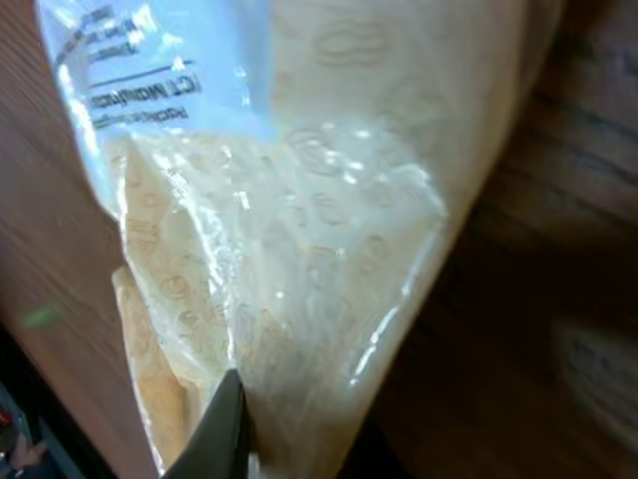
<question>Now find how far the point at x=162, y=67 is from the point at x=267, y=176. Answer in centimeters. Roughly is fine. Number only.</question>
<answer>5</answer>
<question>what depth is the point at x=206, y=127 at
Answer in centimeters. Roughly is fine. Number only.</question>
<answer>11</answer>
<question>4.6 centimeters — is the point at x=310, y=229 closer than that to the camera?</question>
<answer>No.</answer>
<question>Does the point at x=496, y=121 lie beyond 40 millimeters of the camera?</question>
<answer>Yes.</answer>
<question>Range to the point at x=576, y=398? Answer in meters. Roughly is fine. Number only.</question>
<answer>0.10</answer>
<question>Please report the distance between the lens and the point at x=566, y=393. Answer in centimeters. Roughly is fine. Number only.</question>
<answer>10</answer>
